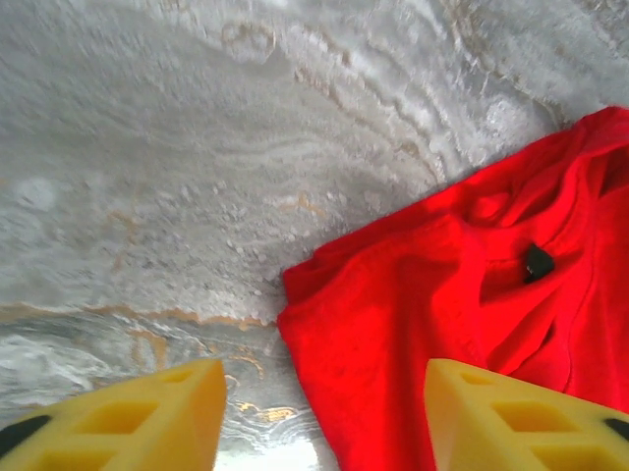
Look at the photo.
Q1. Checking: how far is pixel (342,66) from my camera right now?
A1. 17.0 cm

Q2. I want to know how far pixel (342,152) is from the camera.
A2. 16.9 cm

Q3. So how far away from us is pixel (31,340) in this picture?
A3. 11.8 cm

